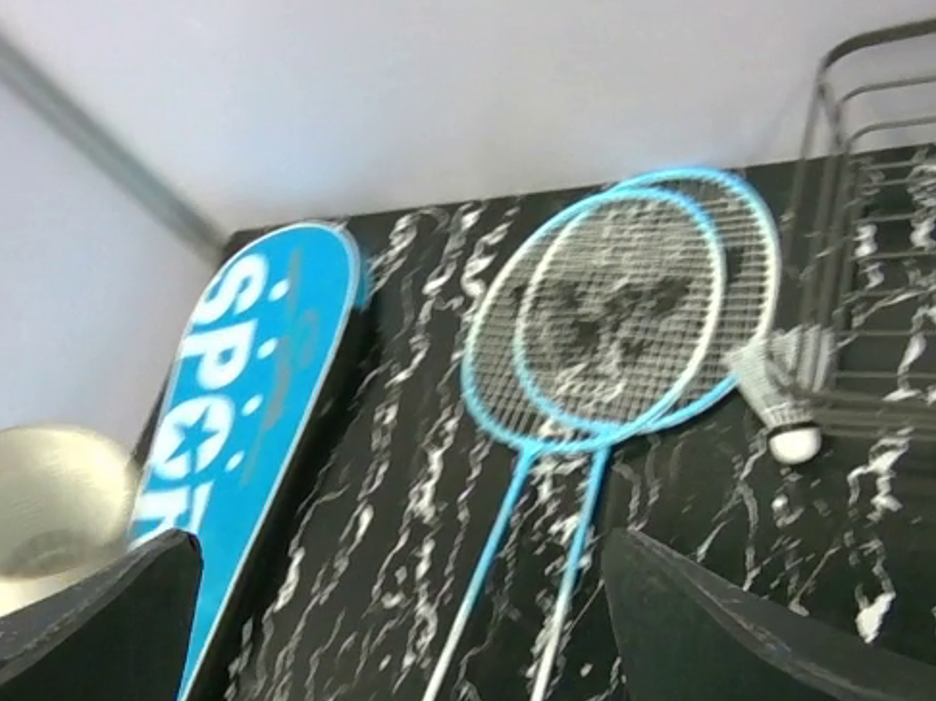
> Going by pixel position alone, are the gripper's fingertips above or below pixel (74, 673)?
above
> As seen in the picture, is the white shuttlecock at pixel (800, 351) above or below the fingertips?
above
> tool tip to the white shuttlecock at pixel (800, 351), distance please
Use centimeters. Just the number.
38.5
